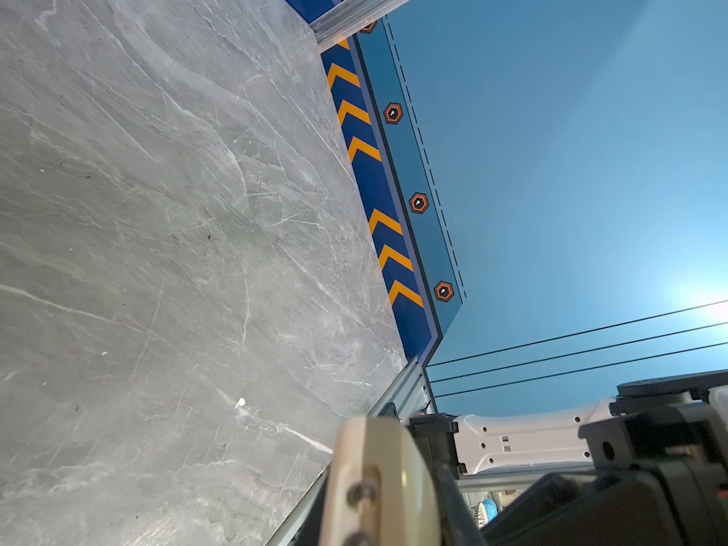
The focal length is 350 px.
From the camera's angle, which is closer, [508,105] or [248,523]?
[248,523]

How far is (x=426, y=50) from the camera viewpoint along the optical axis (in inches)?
30.25

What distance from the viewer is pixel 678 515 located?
0.316 ft

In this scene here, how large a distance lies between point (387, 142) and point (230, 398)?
2.111 feet

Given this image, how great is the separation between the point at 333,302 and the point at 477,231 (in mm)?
383

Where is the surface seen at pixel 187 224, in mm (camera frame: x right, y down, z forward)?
(-167, -43, 353)

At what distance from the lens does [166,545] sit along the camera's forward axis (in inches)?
10.24

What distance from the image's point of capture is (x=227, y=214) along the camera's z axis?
403mm

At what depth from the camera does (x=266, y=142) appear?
1.667 ft

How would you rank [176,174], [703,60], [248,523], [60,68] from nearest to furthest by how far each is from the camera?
[60,68] → [248,523] → [176,174] → [703,60]

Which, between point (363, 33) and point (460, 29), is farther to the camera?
point (363, 33)

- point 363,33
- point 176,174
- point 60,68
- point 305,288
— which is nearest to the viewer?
point 60,68

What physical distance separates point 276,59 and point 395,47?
31.9 centimetres

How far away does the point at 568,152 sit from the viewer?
68.0 centimetres

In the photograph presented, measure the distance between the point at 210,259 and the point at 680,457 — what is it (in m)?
0.369

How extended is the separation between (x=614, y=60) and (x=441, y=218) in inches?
16.35

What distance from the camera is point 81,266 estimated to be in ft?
0.862

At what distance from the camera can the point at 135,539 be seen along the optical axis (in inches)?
9.62

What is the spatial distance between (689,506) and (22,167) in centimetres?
37.5

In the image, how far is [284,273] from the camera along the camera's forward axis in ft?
1.532

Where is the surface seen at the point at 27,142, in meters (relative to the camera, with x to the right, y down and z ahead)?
(-0.223, -0.081, 0.255)

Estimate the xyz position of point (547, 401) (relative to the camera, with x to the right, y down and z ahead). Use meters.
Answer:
(0.402, 0.263, 0.738)

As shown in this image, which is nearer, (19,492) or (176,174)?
(19,492)
